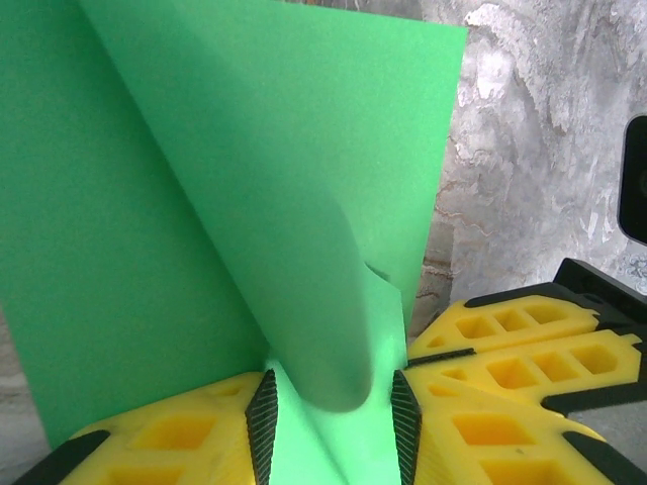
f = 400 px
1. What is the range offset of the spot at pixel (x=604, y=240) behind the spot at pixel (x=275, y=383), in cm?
27.0 centimetres.
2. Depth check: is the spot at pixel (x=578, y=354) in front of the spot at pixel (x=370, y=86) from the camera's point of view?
No.
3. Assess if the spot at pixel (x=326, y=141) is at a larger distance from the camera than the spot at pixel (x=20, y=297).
Yes.
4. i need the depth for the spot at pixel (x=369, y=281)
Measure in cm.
9.6 centimetres.
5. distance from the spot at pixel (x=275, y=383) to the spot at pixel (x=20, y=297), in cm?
5.4 centimetres.
